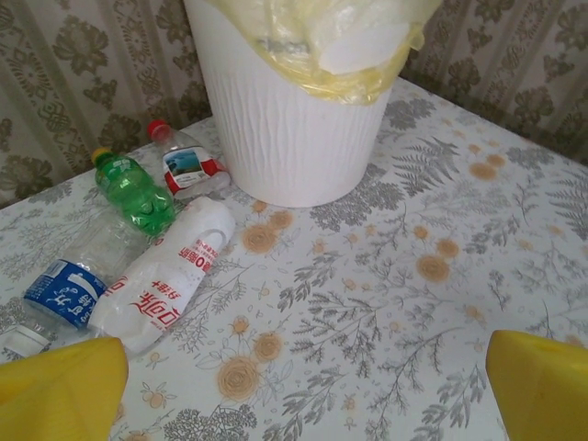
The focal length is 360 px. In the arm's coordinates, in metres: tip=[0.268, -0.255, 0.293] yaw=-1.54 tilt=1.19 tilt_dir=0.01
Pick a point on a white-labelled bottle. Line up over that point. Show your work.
White-labelled bottle: at (170, 277)
Where the gripper would land: below the picture
Offset right in the picture ≈ -0.131 m
Offset up in the picture ≈ 0.173 m
Picture right, in the arm's axes = (cos(yaw), sin(yaw)) = (cos(-1.54), sin(-1.54)) = (0.031, -1.000)
Picture up, in the arm's axes = (-sin(yaw), cos(yaw)) = (1.000, 0.031)
Move = offset right · picture right + offset up · picture up = -0.131 · (0.031, -1.000) + 0.173 · (1.000, 0.031) = (0.169, 0.136) m
Target = tip + move = (0.268, -0.255) + (0.169, 0.136) = (0.437, -0.119) m
Length of the move = √(0.169² + 0.136²) = 0.217 m
Lined up already (within 0.02 m)? 0.217 ≥ 0.02, so no
